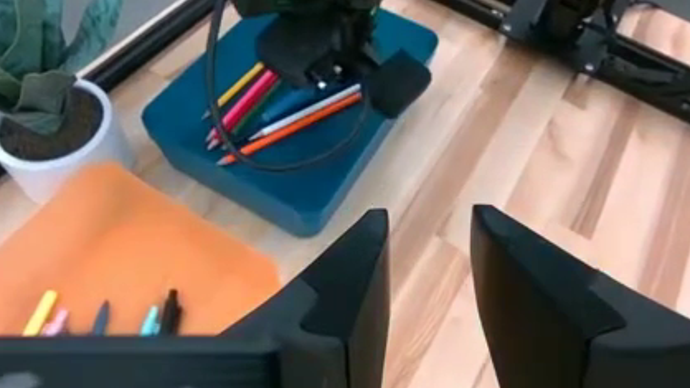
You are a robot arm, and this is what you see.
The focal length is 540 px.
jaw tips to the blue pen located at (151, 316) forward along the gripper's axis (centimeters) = 25
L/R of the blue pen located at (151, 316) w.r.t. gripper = left
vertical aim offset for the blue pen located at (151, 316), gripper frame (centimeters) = 22 down
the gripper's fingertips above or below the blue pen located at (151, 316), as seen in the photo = above
